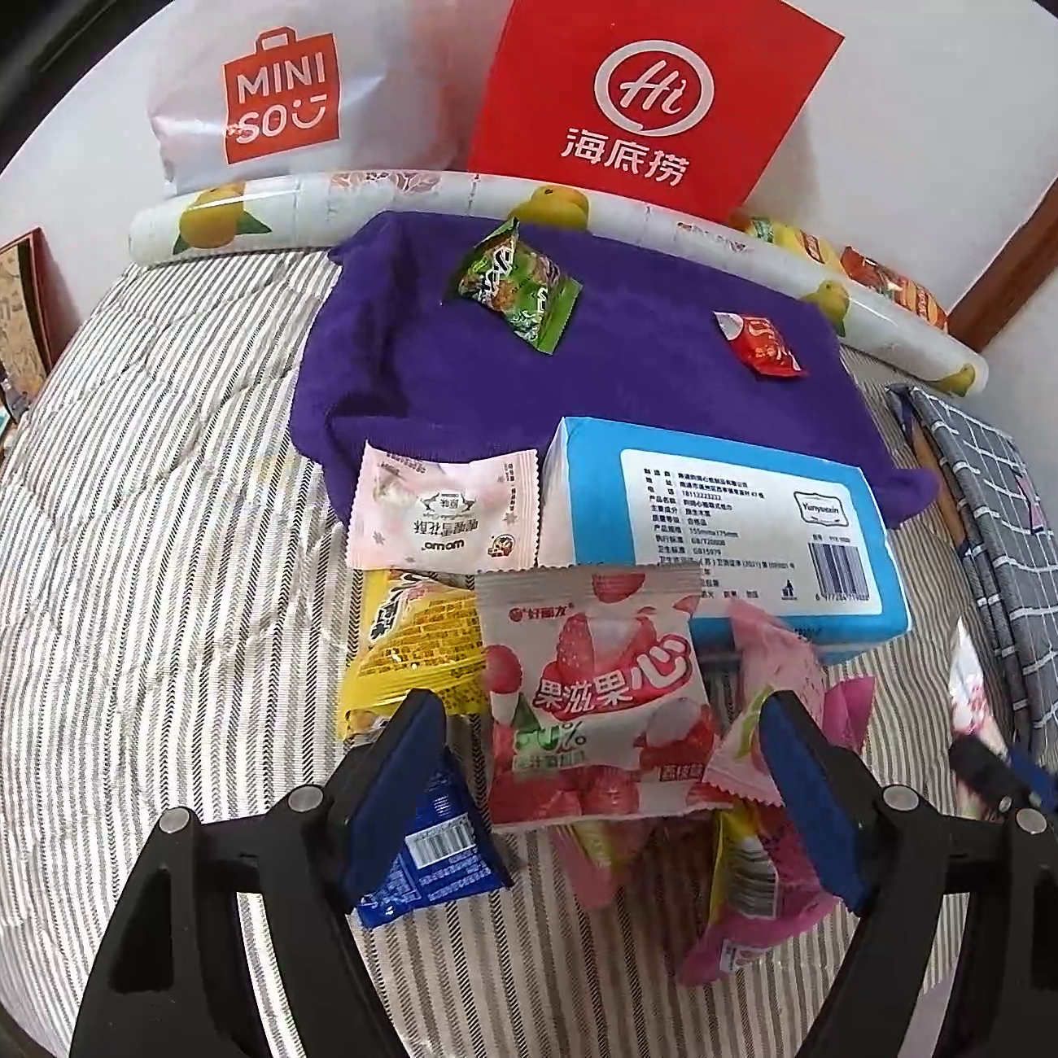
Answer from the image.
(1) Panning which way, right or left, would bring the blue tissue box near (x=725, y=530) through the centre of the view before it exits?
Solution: Right
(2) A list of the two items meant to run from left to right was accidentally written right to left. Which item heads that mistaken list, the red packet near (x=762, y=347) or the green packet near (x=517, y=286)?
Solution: The red packet
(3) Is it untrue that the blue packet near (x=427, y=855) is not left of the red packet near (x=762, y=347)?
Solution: Yes
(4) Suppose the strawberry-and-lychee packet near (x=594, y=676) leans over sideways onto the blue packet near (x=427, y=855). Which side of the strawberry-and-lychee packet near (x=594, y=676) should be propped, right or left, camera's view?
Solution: Left
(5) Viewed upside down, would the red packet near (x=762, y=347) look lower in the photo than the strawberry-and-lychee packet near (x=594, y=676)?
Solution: Yes
